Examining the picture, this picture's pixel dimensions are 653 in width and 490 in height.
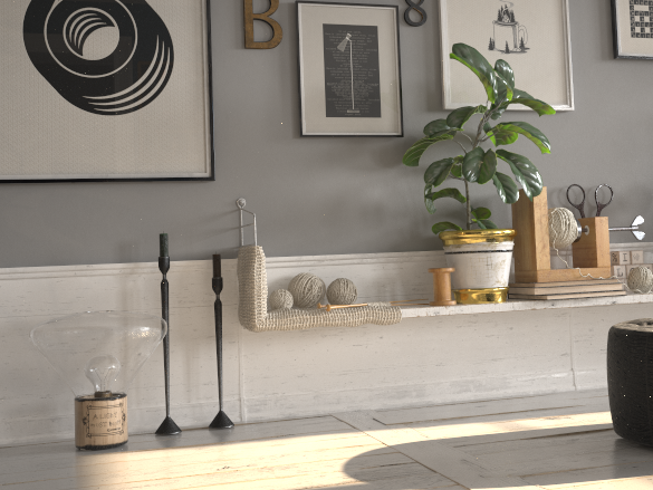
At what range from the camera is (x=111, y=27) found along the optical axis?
11.8 feet

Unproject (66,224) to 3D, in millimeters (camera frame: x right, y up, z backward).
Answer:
(-910, 74, -3580)

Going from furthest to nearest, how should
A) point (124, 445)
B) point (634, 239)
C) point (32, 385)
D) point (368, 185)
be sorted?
point (634, 239) > point (368, 185) > point (32, 385) > point (124, 445)

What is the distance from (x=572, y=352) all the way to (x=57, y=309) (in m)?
2.02

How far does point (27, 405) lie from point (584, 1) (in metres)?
2.72

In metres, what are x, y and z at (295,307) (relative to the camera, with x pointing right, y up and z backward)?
(-0.11, -0.23, -3.77)

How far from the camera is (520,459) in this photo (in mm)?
2742

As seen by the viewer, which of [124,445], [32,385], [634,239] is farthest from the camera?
[634,239]

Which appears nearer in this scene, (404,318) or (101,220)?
(101,220)

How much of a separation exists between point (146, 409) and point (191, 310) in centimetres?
38

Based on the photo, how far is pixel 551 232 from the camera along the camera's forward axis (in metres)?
3.76

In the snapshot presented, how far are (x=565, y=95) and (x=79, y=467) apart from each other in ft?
7.81

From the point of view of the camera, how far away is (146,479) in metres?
2.78

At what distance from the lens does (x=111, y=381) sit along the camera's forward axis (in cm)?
325

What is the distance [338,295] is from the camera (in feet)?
11.9

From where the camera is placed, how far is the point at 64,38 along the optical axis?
3569mm

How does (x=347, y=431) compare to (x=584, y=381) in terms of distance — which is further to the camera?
(x=584, y=381)

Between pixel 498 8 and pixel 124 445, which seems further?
pixel 498 8

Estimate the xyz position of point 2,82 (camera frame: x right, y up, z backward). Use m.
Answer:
(-1.12, 0.57, -3.52)

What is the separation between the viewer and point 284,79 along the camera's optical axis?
3.79 m

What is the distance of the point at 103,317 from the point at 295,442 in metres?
0.73

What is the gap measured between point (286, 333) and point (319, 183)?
581 mm

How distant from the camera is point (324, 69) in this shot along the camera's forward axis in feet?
12.5
